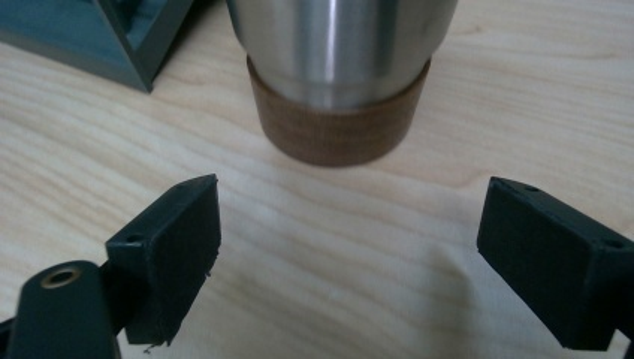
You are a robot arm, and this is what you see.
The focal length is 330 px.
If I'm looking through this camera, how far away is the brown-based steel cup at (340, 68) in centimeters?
9.1 centimeters
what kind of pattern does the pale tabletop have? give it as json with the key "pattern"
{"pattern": "wood grain"}
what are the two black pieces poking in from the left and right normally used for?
gripping and holding things
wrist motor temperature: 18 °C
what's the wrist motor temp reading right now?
18 °C
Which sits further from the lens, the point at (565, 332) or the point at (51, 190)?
The point at (51, 190)
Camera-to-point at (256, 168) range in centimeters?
13.3 centimeters
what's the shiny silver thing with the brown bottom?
a steel cup
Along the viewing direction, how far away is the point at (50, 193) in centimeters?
12.9 centimeters
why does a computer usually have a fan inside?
it blows air over the hot parts to keep them from overheating.
